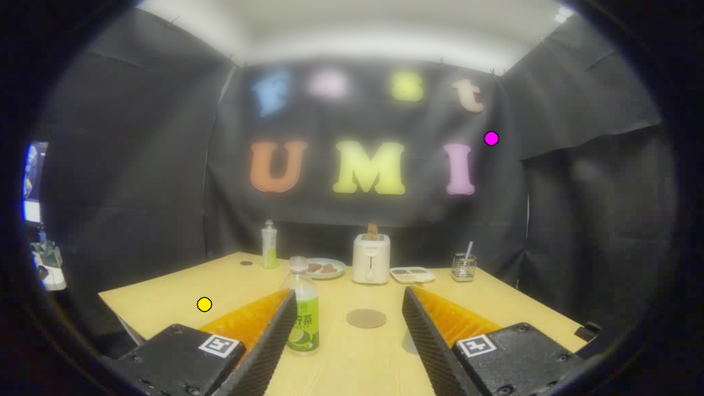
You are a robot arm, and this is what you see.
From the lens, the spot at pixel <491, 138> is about 99.4 cm away.
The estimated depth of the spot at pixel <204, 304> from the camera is 37.8 cm.
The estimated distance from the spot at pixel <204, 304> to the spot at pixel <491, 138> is 145.2 cm.
